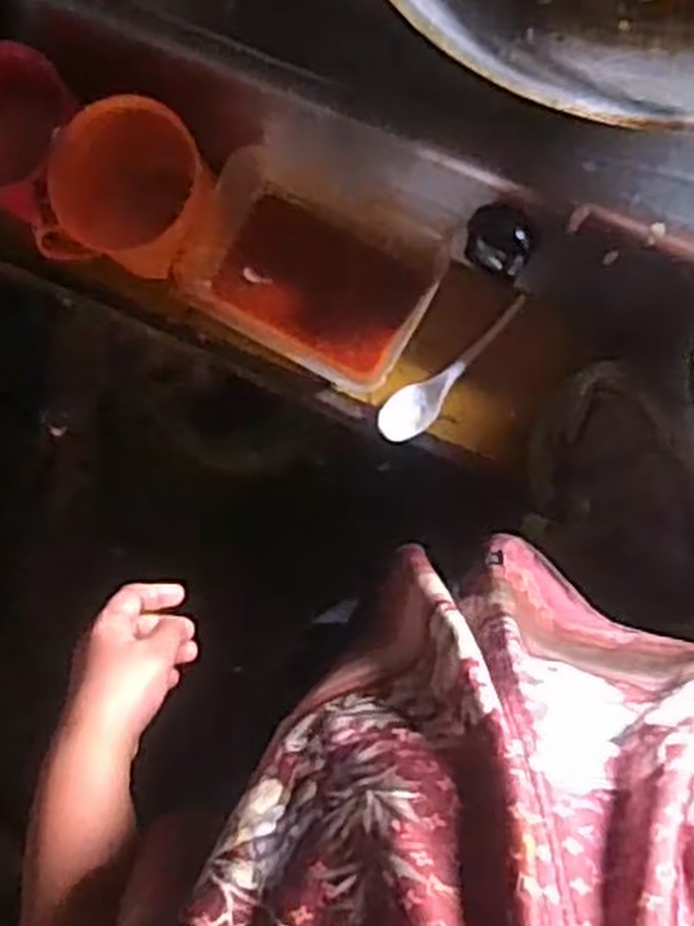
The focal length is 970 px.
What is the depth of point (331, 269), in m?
0.68
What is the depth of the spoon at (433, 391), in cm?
70.0
